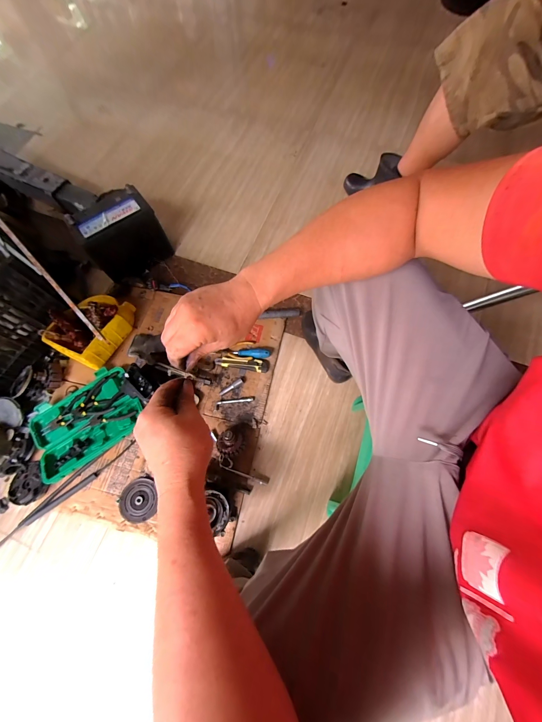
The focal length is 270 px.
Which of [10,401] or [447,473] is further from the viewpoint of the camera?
[10,401]

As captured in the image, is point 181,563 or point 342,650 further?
point 342,650

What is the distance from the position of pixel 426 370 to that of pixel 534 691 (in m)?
0.297

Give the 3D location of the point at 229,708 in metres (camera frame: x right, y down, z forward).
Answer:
(-0.027, 0.225, 0.177)

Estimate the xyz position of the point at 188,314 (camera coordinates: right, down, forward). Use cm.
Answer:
(-8.5, -4.8, 28.2)

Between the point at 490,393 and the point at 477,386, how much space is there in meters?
0.017

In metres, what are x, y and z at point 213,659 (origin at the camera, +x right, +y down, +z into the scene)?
(-0.040, 0.209, 0.191)

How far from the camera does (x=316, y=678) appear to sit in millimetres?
231

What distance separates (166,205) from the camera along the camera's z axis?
3.369ft

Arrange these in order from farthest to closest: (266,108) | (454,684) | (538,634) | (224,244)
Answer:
1. (266,108)
2. (224,244)
3. (454,684)
4. (538,634)

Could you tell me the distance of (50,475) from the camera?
72.8 cm

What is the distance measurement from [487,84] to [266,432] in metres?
0.961

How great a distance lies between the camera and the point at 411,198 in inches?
11.57

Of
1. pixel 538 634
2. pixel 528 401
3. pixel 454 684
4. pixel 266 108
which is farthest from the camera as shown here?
pixel 266 108

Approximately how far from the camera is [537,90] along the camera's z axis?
0.556 meters

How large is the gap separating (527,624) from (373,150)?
148.4 cm

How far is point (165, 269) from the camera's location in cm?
98.0

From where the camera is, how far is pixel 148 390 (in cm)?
74.7

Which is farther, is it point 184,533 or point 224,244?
point 224,244

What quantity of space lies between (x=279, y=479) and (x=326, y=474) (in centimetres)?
12.7

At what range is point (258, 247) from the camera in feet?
3.297

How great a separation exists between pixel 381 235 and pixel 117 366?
82.4cm

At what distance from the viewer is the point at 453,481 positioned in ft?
1.009
